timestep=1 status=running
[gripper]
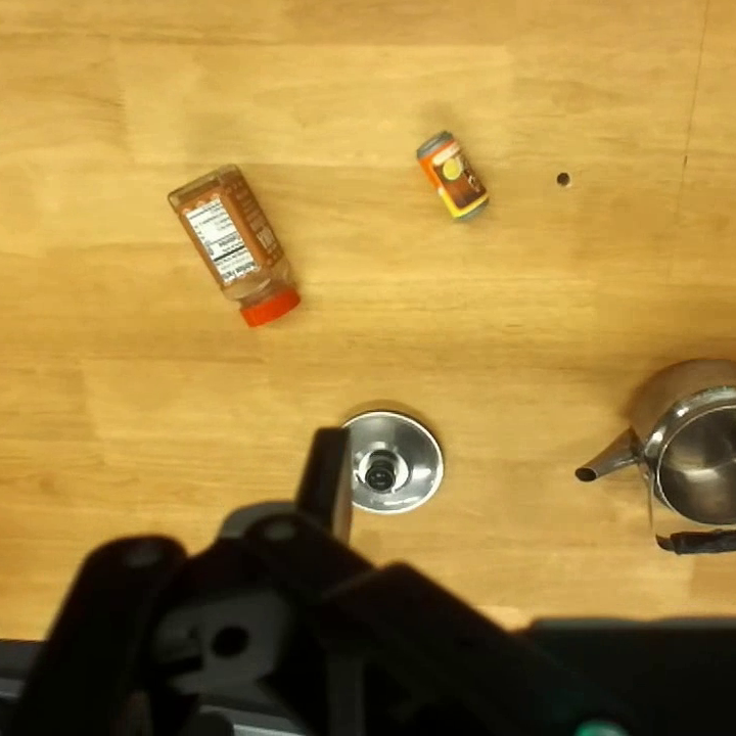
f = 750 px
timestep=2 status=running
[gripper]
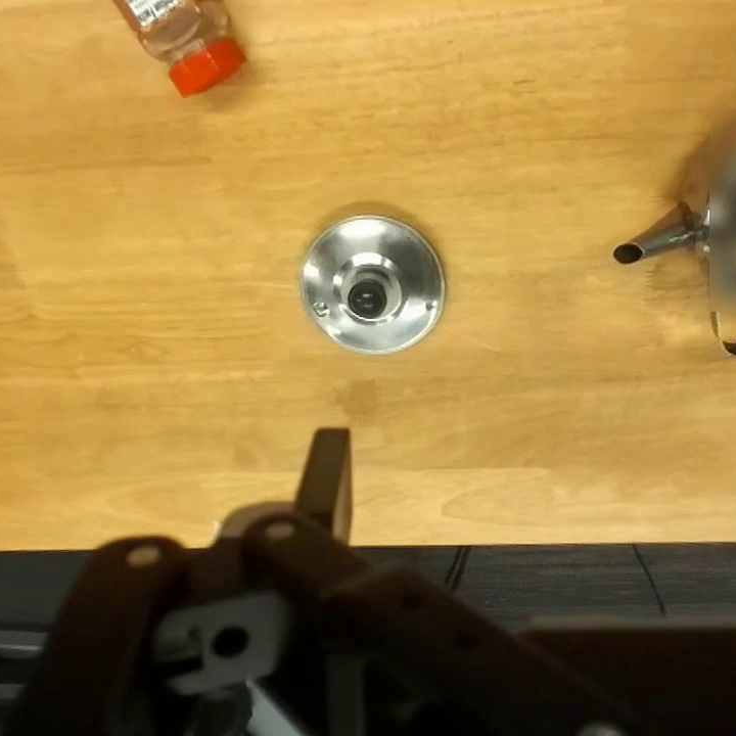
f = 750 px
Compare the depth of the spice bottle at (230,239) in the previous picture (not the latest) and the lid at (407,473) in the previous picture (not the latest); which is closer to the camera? the spice bottle
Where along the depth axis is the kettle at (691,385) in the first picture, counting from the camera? ~524 mm
